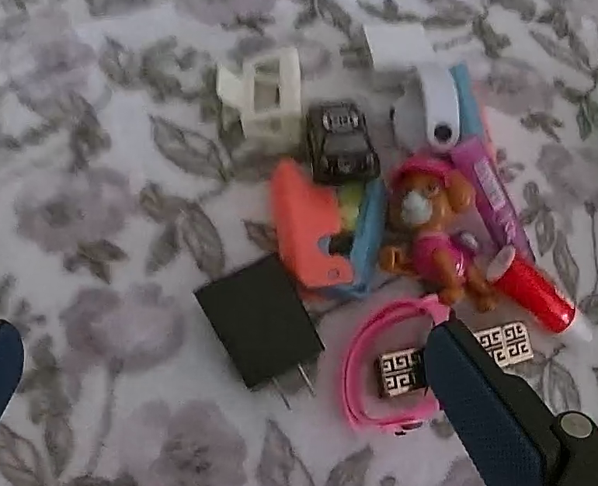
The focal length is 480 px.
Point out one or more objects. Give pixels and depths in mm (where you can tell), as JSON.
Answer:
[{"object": "pink band", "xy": [351, 373]}, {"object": "black toy car", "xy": [342, 141], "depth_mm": 219}, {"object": "black plug adapter", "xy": [260, 324], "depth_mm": 202}, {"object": "red-tipped tube", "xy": [534, 287], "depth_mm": 213}]

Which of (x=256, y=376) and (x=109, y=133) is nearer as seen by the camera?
(x=256, y=376)

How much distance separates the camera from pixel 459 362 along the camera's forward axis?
0.329ft

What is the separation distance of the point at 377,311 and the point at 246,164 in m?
0.111

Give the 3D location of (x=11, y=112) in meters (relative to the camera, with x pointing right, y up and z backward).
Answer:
(-0.193, 0.086, -0.271)

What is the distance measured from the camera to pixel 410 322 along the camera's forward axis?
23.1 cm

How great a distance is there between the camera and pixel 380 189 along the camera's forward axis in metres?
0.241

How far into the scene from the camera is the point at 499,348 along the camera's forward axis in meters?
0.214

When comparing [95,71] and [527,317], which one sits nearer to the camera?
[527,317]

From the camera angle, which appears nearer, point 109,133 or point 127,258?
point 127,258

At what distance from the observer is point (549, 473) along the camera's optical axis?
6.6cm

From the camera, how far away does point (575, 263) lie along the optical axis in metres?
0.248

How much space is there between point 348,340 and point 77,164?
182 mm

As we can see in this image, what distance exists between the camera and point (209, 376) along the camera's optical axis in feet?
0.711

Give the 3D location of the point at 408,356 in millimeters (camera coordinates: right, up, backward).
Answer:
(51, -53, -215)

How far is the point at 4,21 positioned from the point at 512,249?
406 mm

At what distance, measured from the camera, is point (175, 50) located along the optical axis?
296 millimetres

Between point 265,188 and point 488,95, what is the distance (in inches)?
6.51
